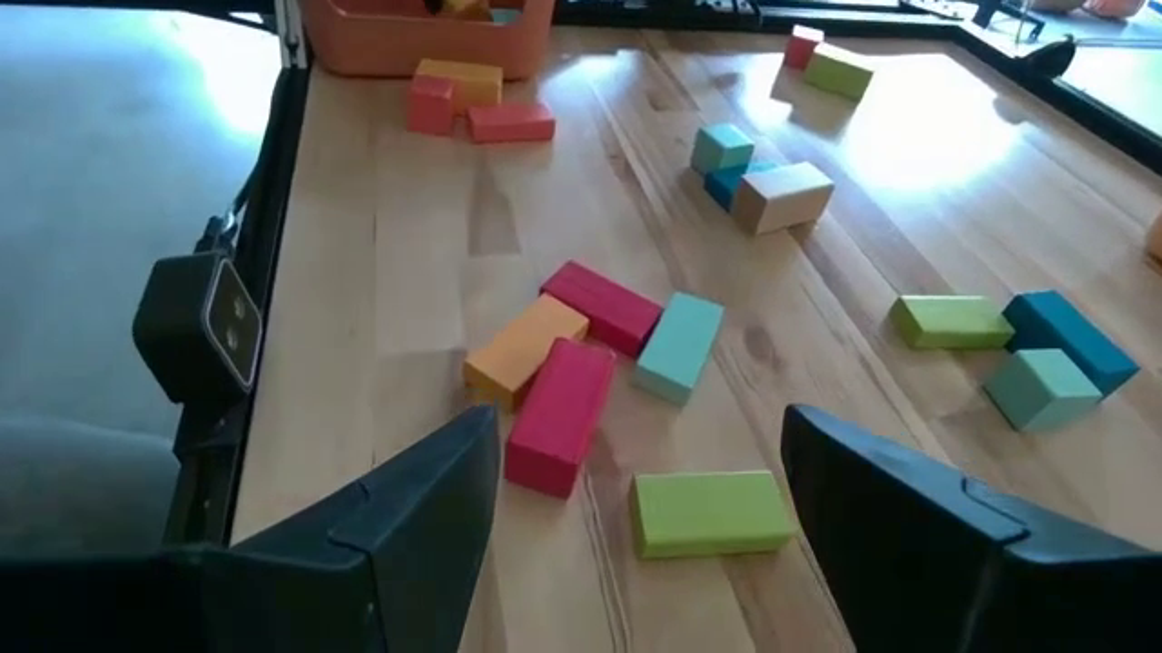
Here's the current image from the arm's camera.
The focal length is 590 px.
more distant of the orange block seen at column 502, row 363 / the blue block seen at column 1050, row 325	The blue block
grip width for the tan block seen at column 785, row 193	4 cm
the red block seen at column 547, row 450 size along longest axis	7 cm
